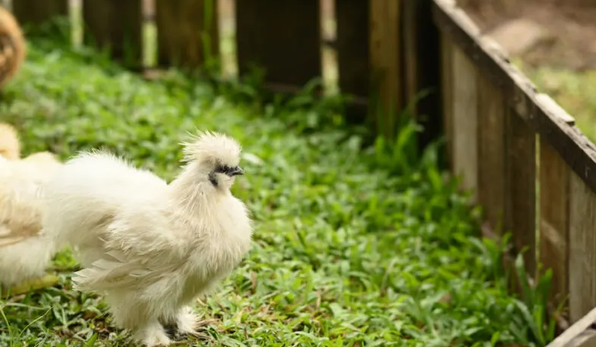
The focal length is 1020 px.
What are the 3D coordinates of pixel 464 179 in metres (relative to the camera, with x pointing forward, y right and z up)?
(6.46, 1.06, -0.04)

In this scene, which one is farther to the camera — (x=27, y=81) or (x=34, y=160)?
(x=27, y=81)

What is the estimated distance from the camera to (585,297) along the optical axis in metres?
4.62

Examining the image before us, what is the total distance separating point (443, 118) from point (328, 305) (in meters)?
2.48

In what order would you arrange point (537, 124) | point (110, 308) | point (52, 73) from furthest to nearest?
point (52, 73), point (537, 124), point (110, 308)

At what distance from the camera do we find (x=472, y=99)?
20.3ft

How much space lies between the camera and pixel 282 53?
25.0ft

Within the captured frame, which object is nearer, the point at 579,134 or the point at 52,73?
the point at 579,134

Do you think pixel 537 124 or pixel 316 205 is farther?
pixel 316 205

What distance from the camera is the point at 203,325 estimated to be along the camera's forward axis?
4284 mm

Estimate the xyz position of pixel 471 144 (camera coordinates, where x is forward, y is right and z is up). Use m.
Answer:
(6.25, 1.06, 0.18)

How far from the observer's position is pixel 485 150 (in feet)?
19.6

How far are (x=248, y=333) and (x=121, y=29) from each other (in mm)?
4226

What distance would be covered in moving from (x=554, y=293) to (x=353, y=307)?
1023 mm

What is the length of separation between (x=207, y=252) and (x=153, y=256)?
20 centimetres

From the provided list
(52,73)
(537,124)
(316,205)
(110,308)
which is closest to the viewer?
(110,308)

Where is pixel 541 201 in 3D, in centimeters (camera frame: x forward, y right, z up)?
(507, 120, -14)

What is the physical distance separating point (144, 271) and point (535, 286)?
2.26 meters

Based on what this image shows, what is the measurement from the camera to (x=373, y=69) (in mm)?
7214

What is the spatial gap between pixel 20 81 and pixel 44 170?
2597 mm

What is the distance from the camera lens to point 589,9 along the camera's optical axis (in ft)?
33.9

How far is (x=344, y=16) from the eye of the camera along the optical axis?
24.1 feet

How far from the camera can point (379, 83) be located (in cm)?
718
